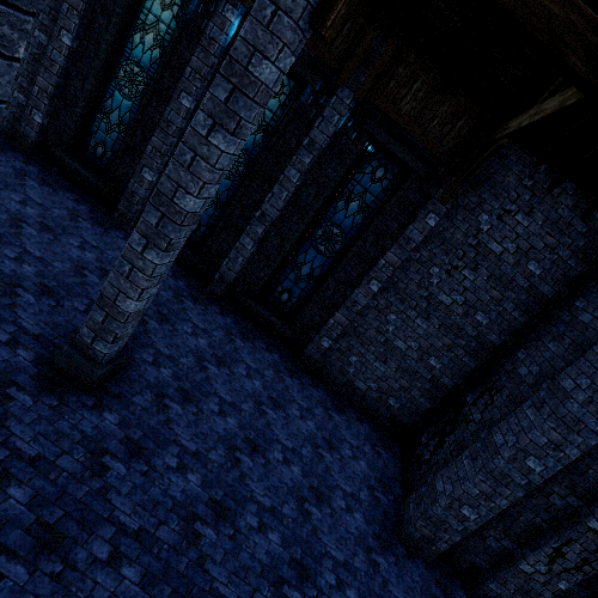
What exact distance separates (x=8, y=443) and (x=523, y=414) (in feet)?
25.0

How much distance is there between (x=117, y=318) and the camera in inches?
206

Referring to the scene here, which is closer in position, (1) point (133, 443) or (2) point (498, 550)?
(1) point (133, 443)

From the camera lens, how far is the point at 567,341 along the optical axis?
7273 mm

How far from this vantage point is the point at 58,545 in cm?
399

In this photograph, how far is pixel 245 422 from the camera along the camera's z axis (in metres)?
7.18

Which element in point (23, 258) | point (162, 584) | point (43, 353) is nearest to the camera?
point (162, 584)

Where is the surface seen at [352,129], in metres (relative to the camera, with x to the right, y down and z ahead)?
(1.19, -3.70, 8.64)

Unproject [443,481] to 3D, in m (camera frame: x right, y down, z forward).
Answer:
(2.79, 3.53, 7.09)

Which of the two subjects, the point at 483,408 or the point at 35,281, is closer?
the point at 35,281

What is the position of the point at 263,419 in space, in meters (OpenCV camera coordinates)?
(-0.69, 2.42, 7.56)

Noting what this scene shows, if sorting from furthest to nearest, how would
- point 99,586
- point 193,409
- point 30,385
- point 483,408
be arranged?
1. point 483,408
2. point 193,409
3. point 30,385
4. point 99,586

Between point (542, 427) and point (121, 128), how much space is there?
11242mm

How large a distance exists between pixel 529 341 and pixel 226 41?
9.34m

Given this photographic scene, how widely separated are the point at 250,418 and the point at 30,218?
240 inches

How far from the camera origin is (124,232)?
397 inches

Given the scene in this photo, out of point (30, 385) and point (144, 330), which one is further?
point (144, 330)

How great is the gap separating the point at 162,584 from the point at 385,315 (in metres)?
6.92

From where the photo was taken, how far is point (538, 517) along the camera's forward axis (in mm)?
6660

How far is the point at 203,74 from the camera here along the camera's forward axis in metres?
8.77

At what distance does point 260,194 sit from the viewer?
9457 mm

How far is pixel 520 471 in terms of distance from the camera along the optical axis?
6198 mm

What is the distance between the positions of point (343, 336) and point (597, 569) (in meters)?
6.61
